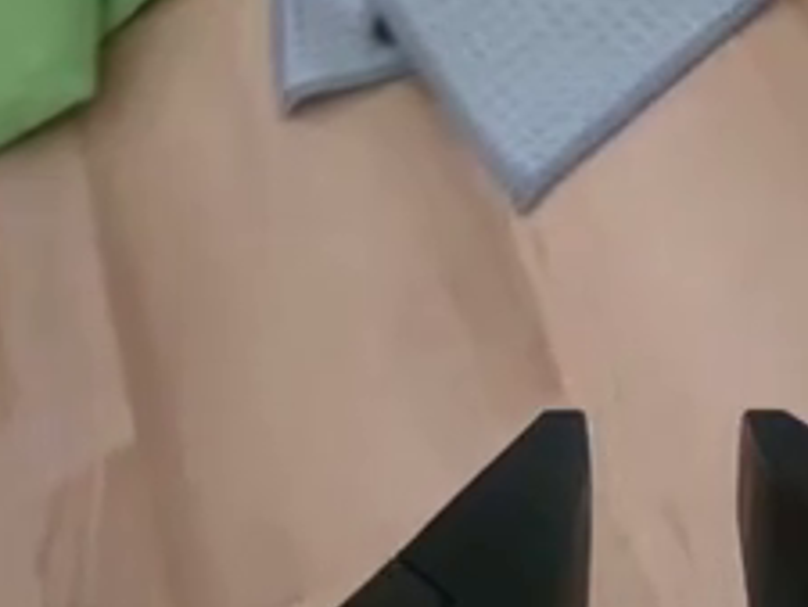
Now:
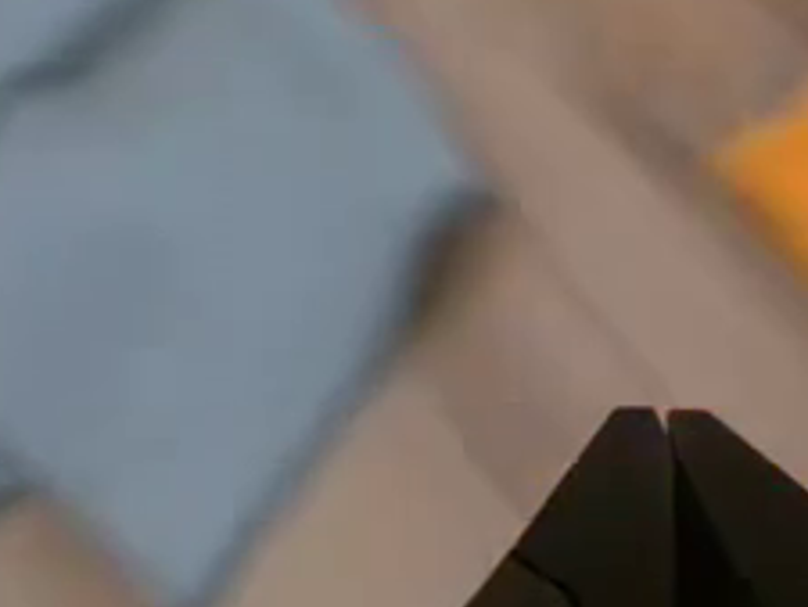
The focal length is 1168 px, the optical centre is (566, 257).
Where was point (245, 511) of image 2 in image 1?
[609, 106]
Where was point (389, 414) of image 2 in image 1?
[768, 45]
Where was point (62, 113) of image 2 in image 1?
out of view
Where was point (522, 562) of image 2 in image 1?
on the gripper
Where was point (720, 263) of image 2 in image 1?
out of view
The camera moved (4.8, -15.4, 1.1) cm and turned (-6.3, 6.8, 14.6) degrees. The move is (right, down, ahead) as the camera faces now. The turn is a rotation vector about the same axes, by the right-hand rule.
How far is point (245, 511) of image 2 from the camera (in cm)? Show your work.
Match in image 1: (609, 106)
Lens distortion: small
With the camera's turn undone = (609, 106) rotated by (6.3, -6.8, -14.6) degrees = (414, -15)
Disparity in y = -15 - 511 = -526 px
Pixels from centre = -15 - 257 = -272 px
Depth = (focal length * move down - pixels from centre * move ahead) / disparity = (1168 * (-15.4) - (-272) * 1.1) / (-526) = (-17987.2 - (-299.2)) / (-526) = -17688 / (-526) = 33.6 cm
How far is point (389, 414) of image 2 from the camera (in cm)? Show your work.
Match in image 1: (768, 45)
Lens distortion: small
With the camera's turn undone = (768, 45) rotated by (6.3, -6.8, -14.6) degrees = (555, -114)
Disparity in y = -114 - 414 = -528 px
Pixels from centre = -114 - 257 = -371 px
Depth = (focal length * move down - pixels from centre * move ahead) / disparity = (1168 * (-15.4) - (-371) * 1.1) / (-528) = (-17987.2 - (-408.1)) / (-528) = -17579.1 / (-528) = 33.3 cm
